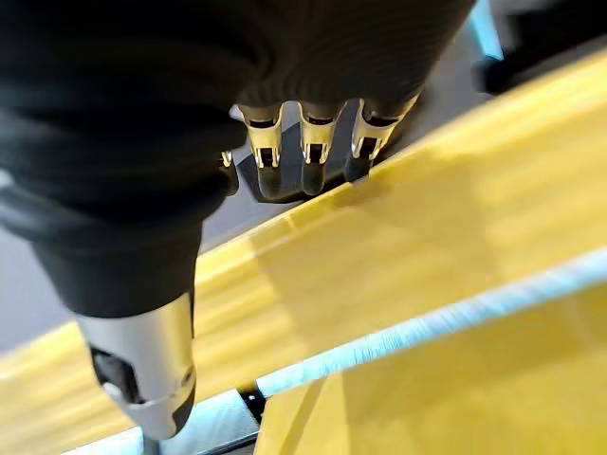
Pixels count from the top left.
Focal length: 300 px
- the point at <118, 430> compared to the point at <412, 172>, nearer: The point at <412, 172>.
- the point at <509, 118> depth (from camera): 4.4 in.
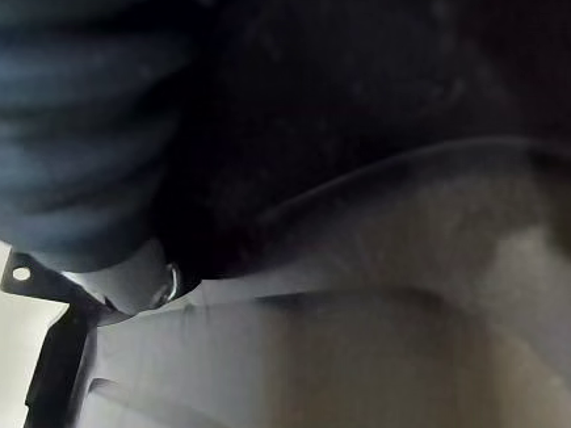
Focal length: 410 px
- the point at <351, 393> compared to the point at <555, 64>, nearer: The point at <555, 64>.
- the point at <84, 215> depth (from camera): 3.4 in.
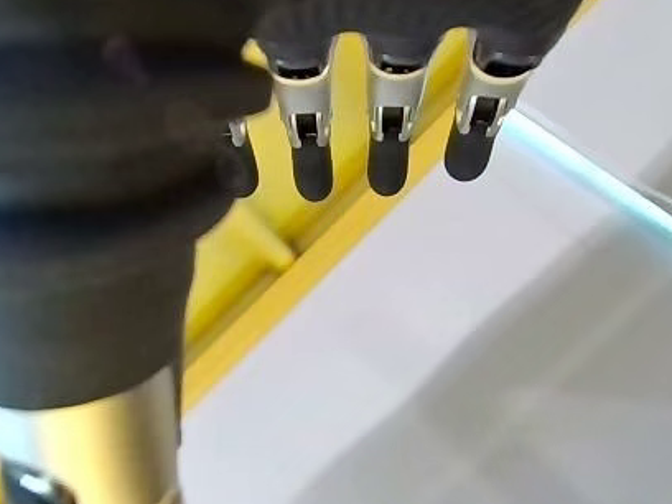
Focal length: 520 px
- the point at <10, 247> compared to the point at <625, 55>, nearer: The point at <10, 247>.
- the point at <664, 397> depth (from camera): 25.4 in.
